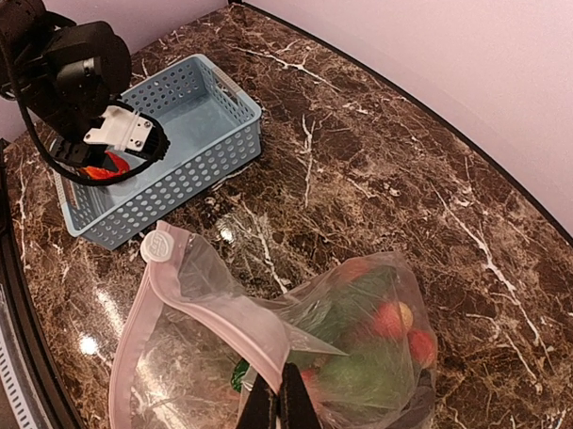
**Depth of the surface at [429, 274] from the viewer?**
approx. 38 centimetres

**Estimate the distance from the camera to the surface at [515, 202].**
approx. 41 centimetres

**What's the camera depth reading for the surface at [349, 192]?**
approx. 44 centimetres

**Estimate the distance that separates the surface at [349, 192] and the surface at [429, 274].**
approx. 15 centimetres

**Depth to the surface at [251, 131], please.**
approx. 42 centimetres

